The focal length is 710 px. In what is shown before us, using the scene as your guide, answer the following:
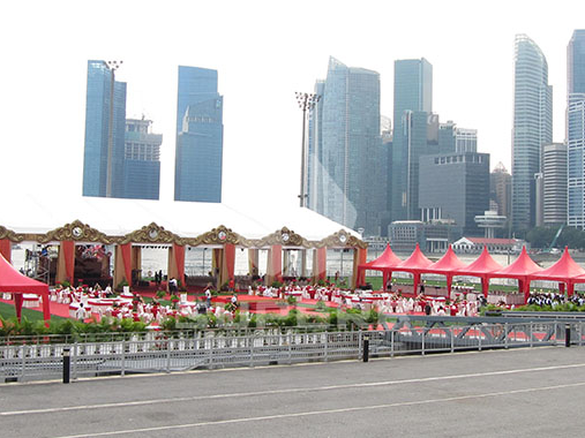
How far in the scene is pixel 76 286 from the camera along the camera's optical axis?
131 ft

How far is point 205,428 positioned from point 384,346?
9.80 metres

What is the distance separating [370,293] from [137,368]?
80.3 feet

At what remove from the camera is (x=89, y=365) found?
15681 mm

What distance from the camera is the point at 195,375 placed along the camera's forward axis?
16.3 m

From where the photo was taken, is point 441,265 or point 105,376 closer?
point 105,376

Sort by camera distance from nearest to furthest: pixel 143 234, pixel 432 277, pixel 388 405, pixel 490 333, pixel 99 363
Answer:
pixel 388 405 < pixel 99 363 < pixel 490 333 < pixel 143 234 < pixel 432 277

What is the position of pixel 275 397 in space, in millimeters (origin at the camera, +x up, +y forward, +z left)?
(-3391, 13597, 329)

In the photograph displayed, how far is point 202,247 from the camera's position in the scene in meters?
42.9

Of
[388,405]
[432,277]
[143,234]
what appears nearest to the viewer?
[388,405]

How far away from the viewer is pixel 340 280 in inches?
2179

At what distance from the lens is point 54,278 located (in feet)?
141

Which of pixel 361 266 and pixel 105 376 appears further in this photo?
pixel 361 266

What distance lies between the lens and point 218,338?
1728 cm

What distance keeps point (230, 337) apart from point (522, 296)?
26.3m

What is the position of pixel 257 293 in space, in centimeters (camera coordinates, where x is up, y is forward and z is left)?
(-420, 4030, 195)

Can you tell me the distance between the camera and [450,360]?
1917 centimetres

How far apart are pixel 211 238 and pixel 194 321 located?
2364cm

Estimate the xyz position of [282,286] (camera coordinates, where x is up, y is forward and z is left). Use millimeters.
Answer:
(-4102, 43413, 630)

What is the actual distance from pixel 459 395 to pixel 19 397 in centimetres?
834

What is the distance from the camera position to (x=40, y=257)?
140 ft

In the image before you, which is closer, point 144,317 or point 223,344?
point 223,344

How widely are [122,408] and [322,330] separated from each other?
27.1 feet
